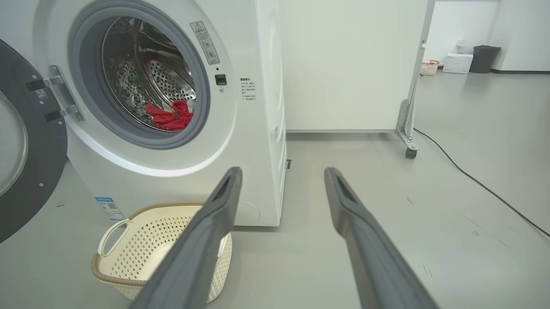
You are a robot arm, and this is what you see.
[request] Work out how far the white panel is from the camera's viewpoint. In cm, please.
[reply] About 92 centimetres
[request] Looking at this photo, what's the depth of the black bin? In cm, please.
[reply] About 216 centimetres
[request] What's the minimum gripper opening that fits around the black bin? In cm, please.
[reply] About 21 centimetres
